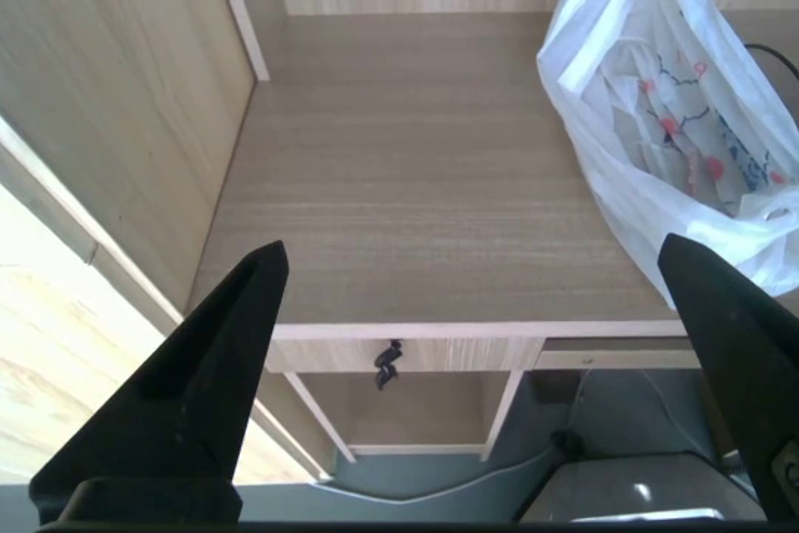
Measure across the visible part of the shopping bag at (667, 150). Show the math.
True size ≈ 17.8 cm
Edges: (594, 195), (772, 87)
Apparent size = √((772 - 594)² + (195 - 87)²) = 208 px
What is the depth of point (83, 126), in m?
0.28
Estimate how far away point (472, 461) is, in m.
1.01
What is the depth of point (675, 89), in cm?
51.9
